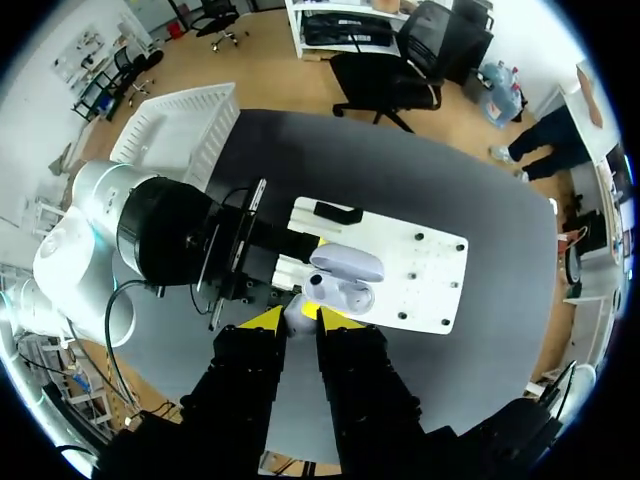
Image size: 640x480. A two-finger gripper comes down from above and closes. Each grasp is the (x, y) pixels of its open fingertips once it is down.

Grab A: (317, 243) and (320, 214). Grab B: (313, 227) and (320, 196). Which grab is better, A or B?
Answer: B

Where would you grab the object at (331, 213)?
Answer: [[334, 230], [340, 203]]

